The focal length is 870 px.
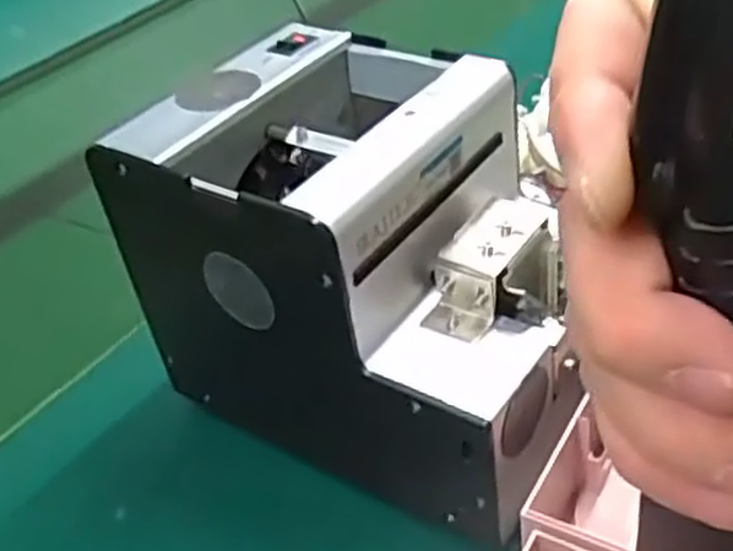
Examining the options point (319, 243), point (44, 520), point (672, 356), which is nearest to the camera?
point (672, 356)

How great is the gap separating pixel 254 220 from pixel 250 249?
1.5 centimetres

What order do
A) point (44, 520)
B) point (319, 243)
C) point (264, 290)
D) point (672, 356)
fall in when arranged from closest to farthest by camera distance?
point (672, 356), point (319, 243), point (264, 290), point (44, 520)

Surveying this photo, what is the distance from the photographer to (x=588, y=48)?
15.2cm

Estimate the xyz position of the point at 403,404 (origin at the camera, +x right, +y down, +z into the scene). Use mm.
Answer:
(14, 47, 316)

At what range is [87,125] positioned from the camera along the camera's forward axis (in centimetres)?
81.0

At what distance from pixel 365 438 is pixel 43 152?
1.835 feet

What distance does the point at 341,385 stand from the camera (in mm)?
332

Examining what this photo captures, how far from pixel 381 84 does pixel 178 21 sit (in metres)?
0.53

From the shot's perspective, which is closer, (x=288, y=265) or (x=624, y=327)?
(x=624, y=327)

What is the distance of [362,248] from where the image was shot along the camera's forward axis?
0.978ft

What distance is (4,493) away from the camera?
0.41 meters

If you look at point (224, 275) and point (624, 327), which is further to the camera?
point (224, 275)

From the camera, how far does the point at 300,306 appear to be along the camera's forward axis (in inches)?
12.44

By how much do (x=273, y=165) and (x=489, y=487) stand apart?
0.559ft

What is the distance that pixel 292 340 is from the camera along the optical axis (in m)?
0.33

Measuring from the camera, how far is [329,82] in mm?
403

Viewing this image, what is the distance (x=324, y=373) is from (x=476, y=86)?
0.420ft

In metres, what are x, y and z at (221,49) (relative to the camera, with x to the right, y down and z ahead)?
(-0.143, -0.223, 0.871)

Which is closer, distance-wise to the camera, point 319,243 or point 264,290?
point 319,243

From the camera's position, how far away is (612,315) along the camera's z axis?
14.8cm

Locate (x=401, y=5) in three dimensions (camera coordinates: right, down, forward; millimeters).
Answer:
(36, -277, 895)

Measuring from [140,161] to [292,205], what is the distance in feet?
0.24
